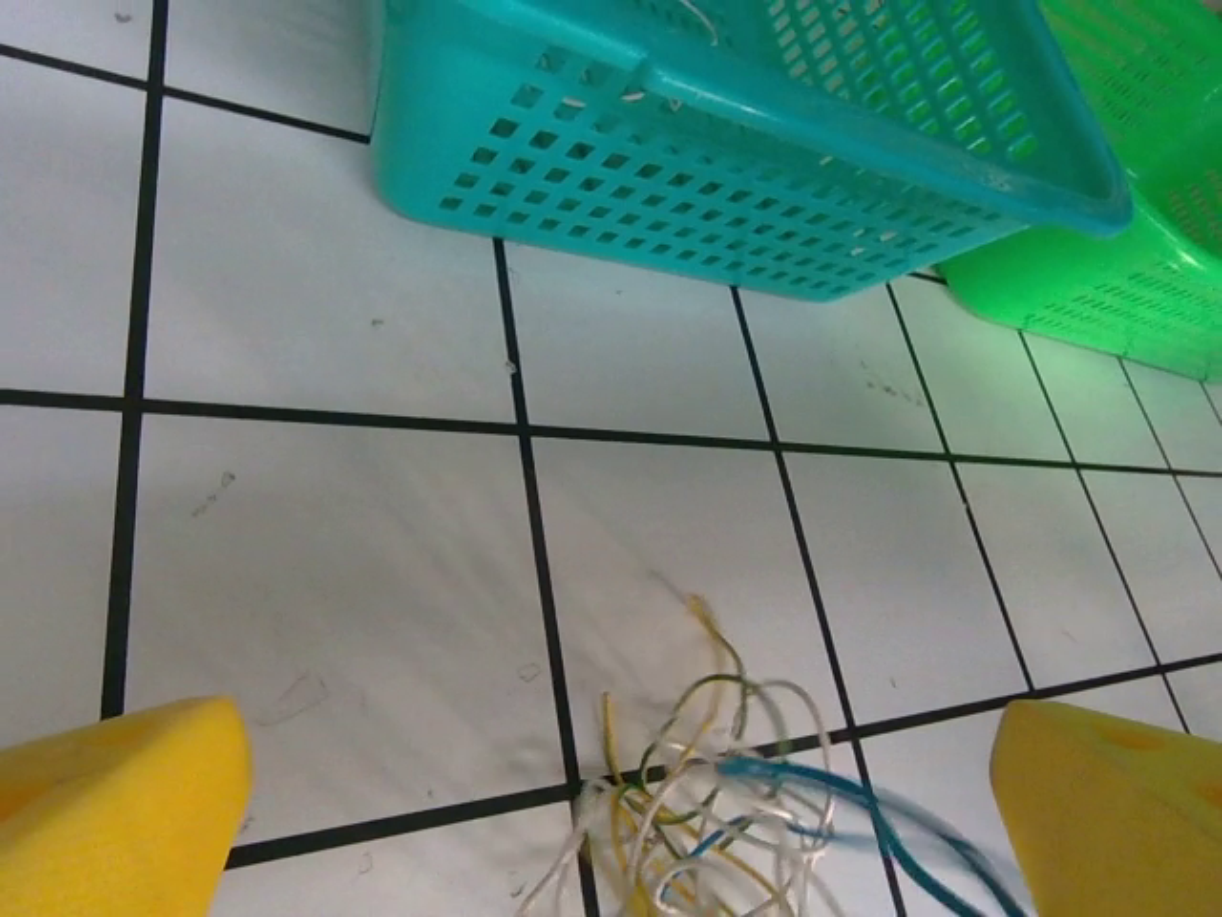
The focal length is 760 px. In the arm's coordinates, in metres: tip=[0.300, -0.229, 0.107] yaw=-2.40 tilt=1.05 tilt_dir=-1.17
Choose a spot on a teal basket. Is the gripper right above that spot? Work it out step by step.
Teal basket: at (766, 182)
Where the gripper would land: (396, 795)
Gap right in the picture ≈ 0.064 m
Gap up in the picture ≈ 0.157 m
Picture right, in the arm's axes = (cos(yaw), sin(yaw)) = (cos(-2.40), sin(-2.40)) = (-0.737, -0.675)
Picture up, in the arm's axes = (-sin(yaw), cos(yaw)) = (0.675, -0.737)
Move = gap right × picture right + gap up × picture up = 0.064 × (-0.737, -0.675) + 0.157 × (0.675, -0.737) = (0.059, -0.159) m
Target = tip + move = (0.300, -0.229) + (0.059, -0.159) = (0.359, -0.388) m
Distance to move = √(0.059² + (-0.159)²) = 0.170 m
Lined up (within 0.02 m)? 0.170 ≥ 0.02, so no
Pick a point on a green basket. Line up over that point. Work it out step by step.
Green basket: at (1135, 295)
Where the gripper would land: (396, 795)
Gap right in the picture ≈ 0.294 m
Gap up in the picture ≈ 0.217 m
Picture right, in the arm's axes = (cos(yaw), sin(yaw)) = (cos(-2.40), sin(-2.40)) = (-0.737, -0.675)
Picture up, in the arm's axes = (-sin(yaw), cos(yaw)) = (0.675, -0.737)
Move = gap right × picture right + gap up × picture up = 0.294 × (-0.737, -0.675) + 0.217 × (0.675, -0.737) = (-0.070, -0.358) m
Target = tip + move = (0.300, -0.229) + (-0.070, -0.358) = (0.230, -0.587) m
Distance to move = √((-0.070)² + (-0.358)²) = 0.365 m
Already lined up (within 0.02 m)? 0.365 ≥ 0.02, so no
